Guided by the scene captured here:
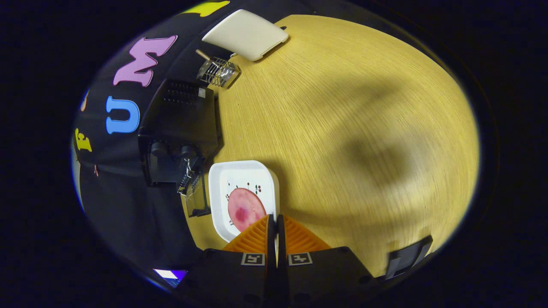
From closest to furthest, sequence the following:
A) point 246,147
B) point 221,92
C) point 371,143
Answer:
point 371,143, point 246,147, point 221,92

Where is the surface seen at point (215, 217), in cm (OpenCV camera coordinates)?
(-11.6, 12.5, 22.3)

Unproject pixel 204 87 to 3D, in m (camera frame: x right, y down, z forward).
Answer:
(-0.223, -0.254, 0.330)

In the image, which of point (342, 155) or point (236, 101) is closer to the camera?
point (342, 155)

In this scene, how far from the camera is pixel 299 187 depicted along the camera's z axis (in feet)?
0.58

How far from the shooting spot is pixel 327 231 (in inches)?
5.78

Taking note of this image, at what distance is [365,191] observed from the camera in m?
0.12

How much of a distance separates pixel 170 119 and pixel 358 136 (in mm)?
312

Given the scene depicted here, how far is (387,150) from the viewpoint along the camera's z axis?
11.1cm

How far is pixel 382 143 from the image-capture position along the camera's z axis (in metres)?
0.11

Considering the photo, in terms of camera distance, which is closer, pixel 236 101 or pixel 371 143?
pixel 371 143

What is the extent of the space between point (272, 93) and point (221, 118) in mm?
167

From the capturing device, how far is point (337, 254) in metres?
0.06

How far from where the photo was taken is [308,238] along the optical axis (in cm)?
9.2

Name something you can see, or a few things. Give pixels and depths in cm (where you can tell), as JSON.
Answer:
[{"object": "flat white board", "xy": [246, 34]}, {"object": "white square plate", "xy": [223, 201], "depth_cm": 23.4}, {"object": "yellow wooden table", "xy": [350, 128], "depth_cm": 13.6}, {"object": "small wire rack", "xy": [218, 72]}, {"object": "black toaster oven", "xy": [179, 124], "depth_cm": 21.9}]

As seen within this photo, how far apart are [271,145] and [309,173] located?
7.6 cm

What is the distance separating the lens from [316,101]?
0.16 m

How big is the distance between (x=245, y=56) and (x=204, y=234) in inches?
26.31
